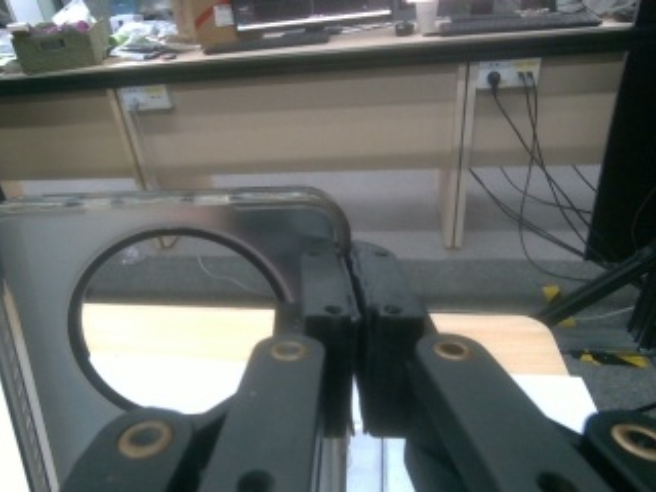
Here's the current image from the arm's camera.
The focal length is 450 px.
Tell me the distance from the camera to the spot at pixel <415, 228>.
roughly 1.90 m
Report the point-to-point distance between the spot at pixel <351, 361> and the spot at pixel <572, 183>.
roughly 1.96 m
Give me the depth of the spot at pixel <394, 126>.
roughly 1.55 m
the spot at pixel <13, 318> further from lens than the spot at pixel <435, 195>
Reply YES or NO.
NO
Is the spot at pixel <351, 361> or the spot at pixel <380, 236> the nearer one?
the spot at pixel <351, 361>
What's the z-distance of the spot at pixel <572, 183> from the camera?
roughly 1.78 m
